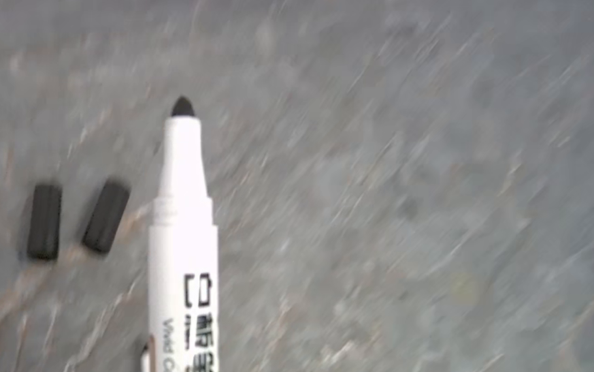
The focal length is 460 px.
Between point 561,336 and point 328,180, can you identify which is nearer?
point 328,180

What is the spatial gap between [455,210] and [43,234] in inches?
9.82

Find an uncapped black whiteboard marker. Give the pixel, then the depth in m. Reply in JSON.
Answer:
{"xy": [182, 283], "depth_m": 0.081}

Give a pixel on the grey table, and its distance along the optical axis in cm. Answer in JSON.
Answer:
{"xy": [433, 213], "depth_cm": 31.5}

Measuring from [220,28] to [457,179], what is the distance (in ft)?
0.58

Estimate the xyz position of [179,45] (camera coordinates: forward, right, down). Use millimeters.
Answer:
(281, -72, -78)

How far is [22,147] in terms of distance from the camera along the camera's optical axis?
0.21 meters

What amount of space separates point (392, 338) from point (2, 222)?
0.21m

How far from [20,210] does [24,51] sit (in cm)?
8.8

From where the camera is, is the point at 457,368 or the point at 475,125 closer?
the point at 457,368

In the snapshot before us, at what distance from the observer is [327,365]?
233 millimetres

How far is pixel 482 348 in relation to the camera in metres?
0.28

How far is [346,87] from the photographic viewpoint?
0.33m

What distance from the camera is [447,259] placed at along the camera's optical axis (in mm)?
303

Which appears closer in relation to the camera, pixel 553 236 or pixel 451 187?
pixel 451 187

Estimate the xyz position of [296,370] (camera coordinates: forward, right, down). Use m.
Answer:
(0.223, -0.001, 0.085)

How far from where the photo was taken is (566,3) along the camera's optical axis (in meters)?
0.51

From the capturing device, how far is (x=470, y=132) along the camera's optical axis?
36.7 centimetres

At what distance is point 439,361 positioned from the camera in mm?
266
